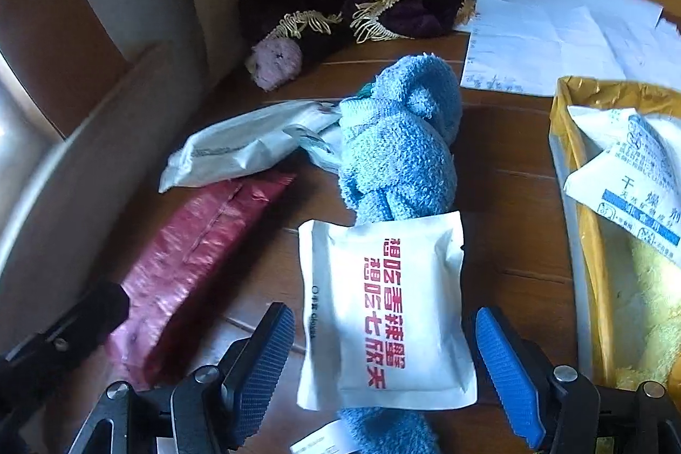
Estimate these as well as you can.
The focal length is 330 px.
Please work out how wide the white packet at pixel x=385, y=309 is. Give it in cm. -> Something like 6.3 cm.
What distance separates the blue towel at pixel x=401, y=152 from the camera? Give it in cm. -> I'd estimate 14.0 cm.
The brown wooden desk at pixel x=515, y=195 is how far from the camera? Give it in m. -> That's 0.176 m.
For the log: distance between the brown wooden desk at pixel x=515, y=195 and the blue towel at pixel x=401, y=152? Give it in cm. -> Around 7.7 cm.
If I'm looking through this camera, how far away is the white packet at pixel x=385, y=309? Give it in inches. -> The white packet at pixel x=385, y=309 sits about 4.7 in away.
